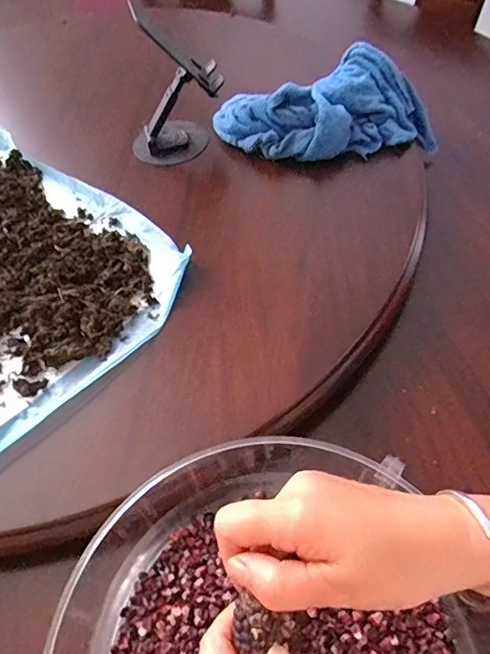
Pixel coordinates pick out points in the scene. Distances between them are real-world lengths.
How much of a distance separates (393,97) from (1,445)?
1.748 feet

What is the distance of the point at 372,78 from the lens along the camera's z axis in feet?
1.838

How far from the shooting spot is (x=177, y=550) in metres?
0.352

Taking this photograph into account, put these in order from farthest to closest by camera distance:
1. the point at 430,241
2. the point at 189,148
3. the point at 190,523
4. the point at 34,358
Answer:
the point at 189,148, the point at 430,241, the point at 34,358, the point at 190,523

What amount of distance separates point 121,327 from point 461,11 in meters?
0.903

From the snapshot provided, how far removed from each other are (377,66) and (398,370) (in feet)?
1.169

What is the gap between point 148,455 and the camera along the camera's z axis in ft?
1.201

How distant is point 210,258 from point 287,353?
0.443 feet

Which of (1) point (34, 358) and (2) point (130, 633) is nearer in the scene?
(2) point (130, 633)

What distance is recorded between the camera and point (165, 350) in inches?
16.62

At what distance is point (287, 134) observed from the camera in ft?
1.816

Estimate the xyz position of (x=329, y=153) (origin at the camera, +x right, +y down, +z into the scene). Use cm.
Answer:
(9.3, -19.0, 54.3)

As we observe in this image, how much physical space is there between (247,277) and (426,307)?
0.555 ft

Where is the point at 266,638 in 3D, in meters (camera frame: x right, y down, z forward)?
(0.010, 0.148, 0.235)

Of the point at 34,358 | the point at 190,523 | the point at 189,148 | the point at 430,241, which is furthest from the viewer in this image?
the point at 189,148

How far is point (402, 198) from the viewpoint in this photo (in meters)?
0.511

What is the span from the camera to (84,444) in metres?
0.376

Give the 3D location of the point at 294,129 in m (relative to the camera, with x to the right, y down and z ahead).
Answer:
(0.055, -0.221, 0.553)

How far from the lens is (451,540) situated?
0.239 meters

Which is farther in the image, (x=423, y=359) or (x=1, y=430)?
(x=423, y=359)

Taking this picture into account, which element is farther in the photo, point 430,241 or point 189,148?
point 189,148

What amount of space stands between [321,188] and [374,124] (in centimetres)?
9.9

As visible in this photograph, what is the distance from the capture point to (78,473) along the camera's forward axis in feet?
1.184
